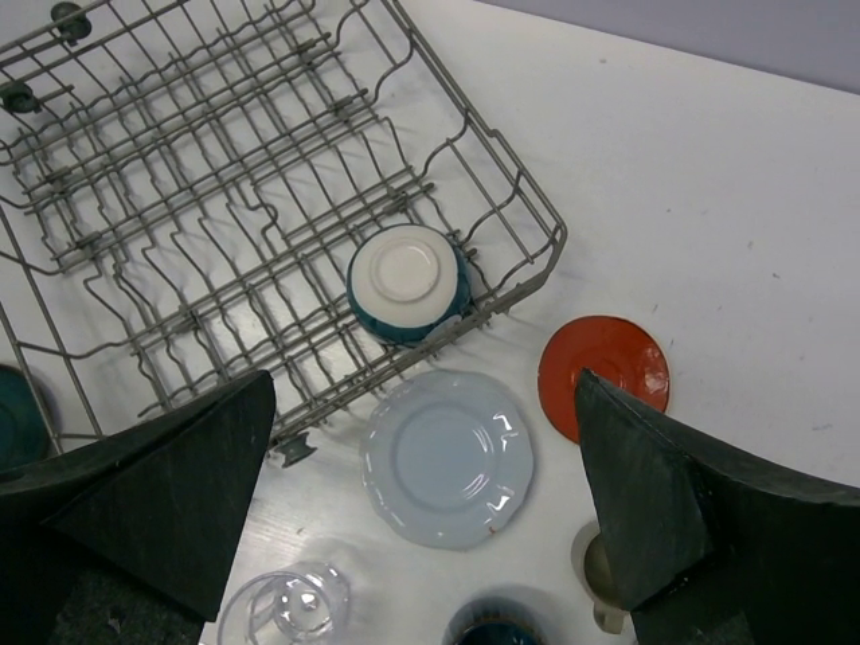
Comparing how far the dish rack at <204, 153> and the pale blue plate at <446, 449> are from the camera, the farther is the dish rack.
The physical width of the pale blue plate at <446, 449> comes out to 15 centimeters.
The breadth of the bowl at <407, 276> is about 11 centimeters.
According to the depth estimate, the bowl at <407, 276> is 44 centimeters from the camera.
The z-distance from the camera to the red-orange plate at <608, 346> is 49 centimeters.
